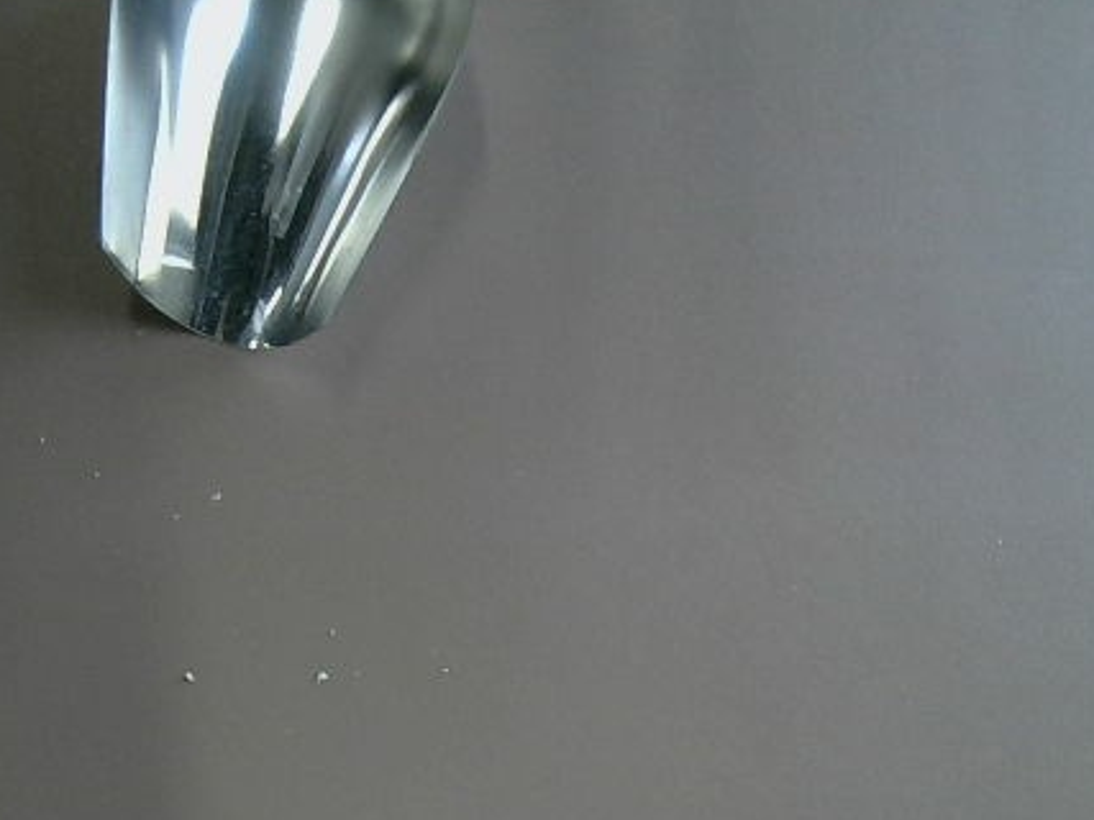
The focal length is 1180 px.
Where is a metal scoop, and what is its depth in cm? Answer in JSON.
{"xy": [257, 147], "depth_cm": 34.2}
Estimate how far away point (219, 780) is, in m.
0.365
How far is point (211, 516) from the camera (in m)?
0.362
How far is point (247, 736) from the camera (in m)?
0.365
